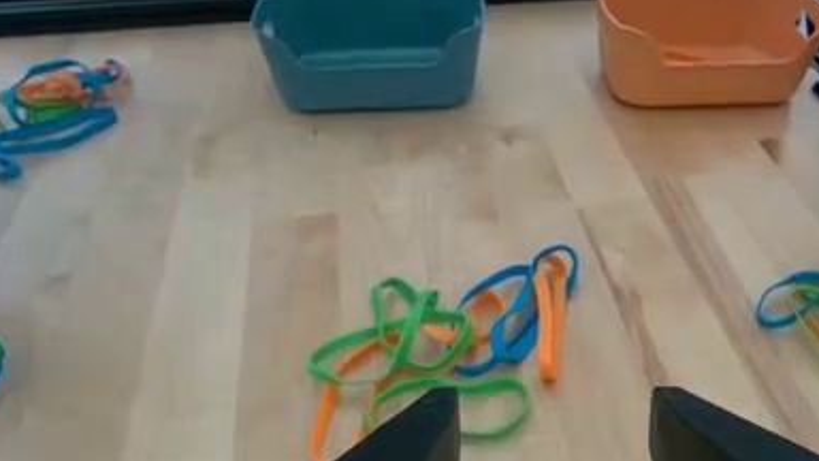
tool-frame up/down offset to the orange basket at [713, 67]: up: 0.05 m
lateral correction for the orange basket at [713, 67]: right
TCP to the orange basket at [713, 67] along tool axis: 0.39 m
